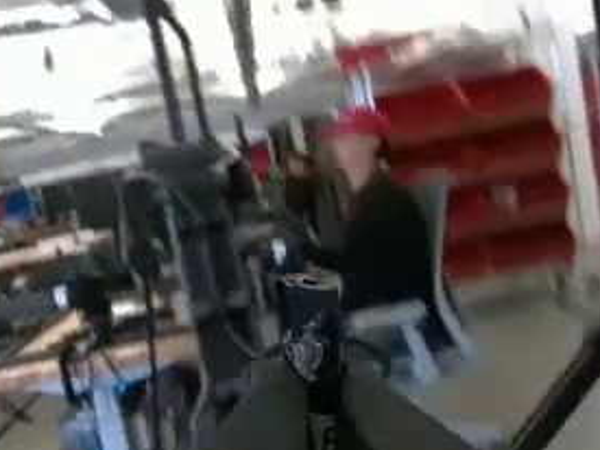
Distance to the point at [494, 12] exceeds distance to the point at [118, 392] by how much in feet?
Roughly 5.6 feet
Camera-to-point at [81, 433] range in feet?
Roughly 7.7 feet
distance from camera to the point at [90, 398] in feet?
Roughly 7.3 feet
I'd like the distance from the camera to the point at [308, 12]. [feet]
Roughly 14.1 feet
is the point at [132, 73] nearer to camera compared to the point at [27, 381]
No
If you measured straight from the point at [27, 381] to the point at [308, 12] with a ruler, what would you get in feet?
Roughly 9.5 feet
